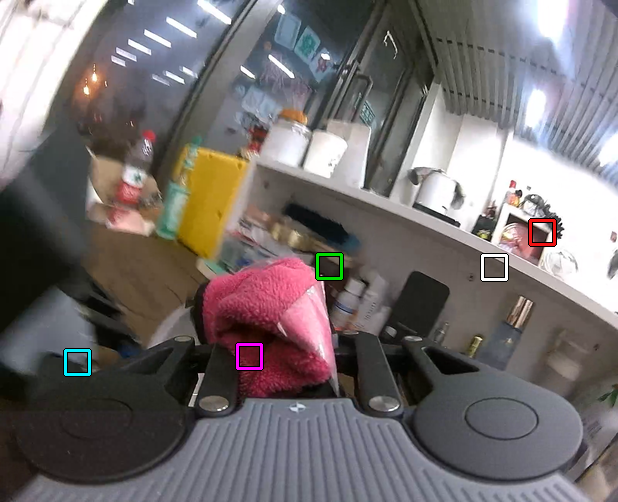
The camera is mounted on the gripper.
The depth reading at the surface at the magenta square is 7.8 cm.
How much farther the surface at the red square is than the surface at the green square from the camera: 155.5 cm.
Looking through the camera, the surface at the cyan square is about 9.1 cm away.
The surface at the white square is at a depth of 39.6 cm.
